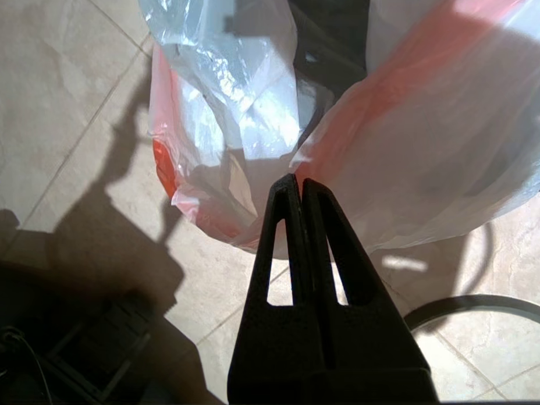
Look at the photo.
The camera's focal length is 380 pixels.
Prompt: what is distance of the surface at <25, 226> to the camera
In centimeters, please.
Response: About 54.0 cm.

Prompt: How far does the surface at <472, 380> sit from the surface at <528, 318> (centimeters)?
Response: About 11.1 cm.

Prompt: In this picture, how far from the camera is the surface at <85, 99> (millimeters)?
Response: About 456 mm.

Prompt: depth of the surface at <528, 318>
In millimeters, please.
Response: About 433 mm.

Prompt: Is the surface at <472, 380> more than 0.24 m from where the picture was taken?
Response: Yes.

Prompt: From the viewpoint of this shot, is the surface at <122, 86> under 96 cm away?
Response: Yes.

